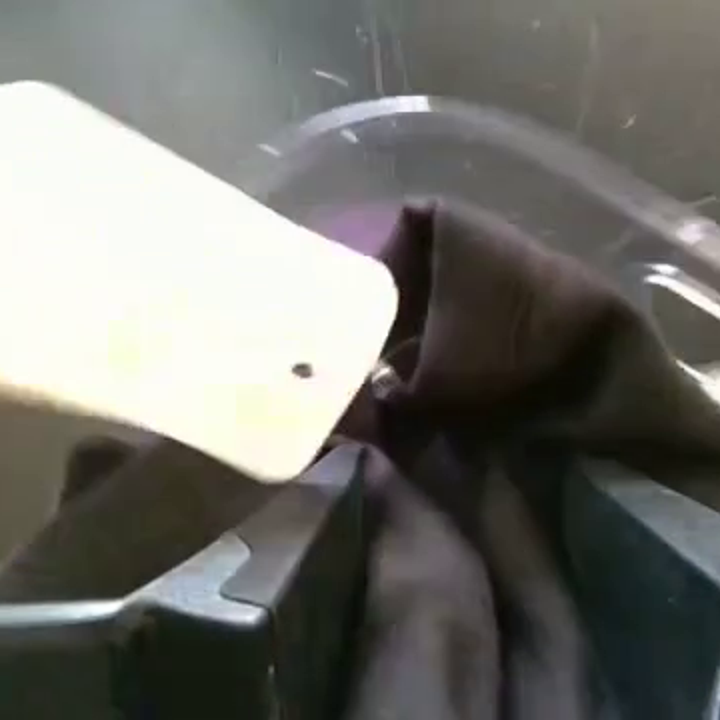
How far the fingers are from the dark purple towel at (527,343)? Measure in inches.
0.9 in
